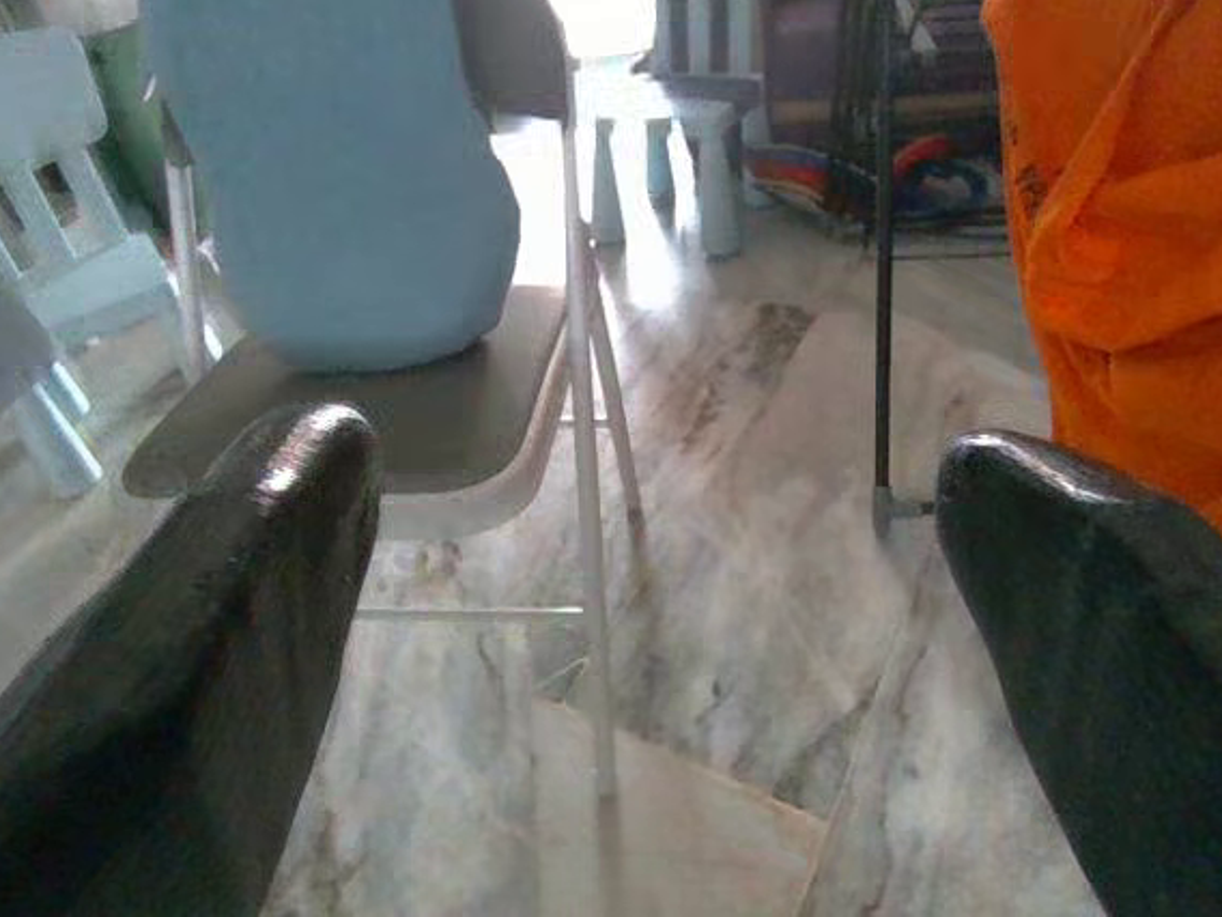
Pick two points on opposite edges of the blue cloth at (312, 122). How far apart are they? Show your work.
Physical size ≈ 25.9 cm
Endpoints: (196, 156), (463, 79)
Size in the image = √((463 − 196)² + (156 − 79)²) = 278 px
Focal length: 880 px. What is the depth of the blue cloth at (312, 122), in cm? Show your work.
Distance = focal length × physical size ÷ size in the image = 880 × 25.9 ÷ 278 = 82.0 cm
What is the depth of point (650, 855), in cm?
84.3
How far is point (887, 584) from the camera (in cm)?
106.1
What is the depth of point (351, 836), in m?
0.890
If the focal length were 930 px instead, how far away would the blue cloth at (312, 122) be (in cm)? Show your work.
Distance = focal length × physical size ÷ size in the image = 930 × 25.9 ÷ 278 = 86.6 cm
